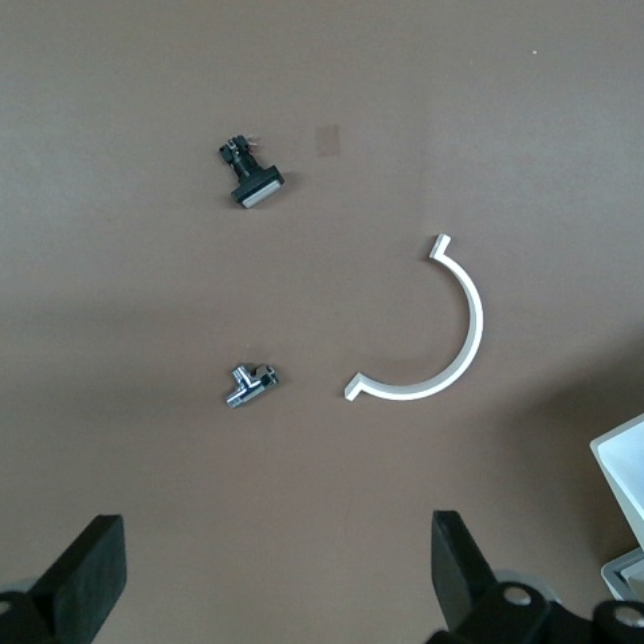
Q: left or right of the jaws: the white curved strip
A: right
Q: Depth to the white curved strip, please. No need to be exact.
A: 54 cm
